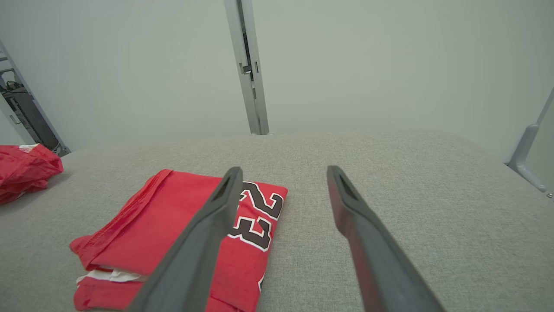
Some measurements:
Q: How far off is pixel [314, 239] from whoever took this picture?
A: approximately 0.253 m
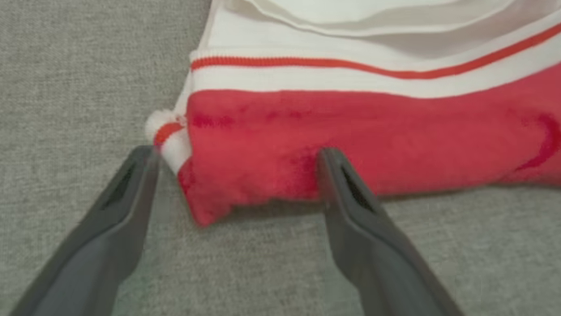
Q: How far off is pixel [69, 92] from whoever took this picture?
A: approximately 0.119 m
